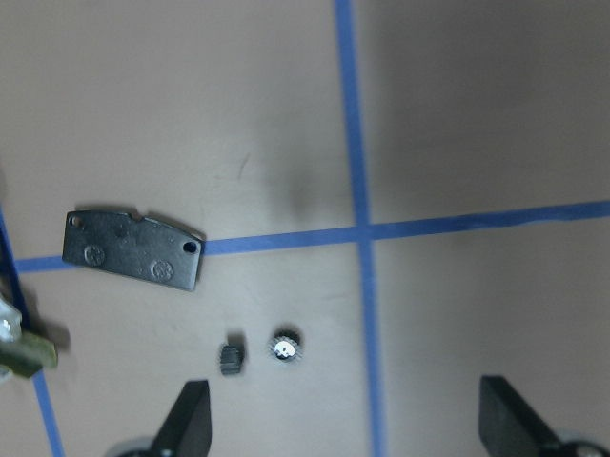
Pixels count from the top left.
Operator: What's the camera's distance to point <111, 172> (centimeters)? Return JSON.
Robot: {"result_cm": 27.9}
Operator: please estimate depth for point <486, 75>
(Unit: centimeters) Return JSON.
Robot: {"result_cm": 24.9}
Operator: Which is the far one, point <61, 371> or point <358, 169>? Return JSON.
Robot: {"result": "point <61, 371>"}
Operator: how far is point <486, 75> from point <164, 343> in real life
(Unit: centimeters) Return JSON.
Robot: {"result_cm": 26.4}
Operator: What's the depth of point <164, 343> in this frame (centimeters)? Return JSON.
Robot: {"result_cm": 30.3}
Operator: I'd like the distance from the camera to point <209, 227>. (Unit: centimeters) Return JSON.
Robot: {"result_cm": 28.2}
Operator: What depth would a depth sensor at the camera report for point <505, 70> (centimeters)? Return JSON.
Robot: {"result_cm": 24.8}
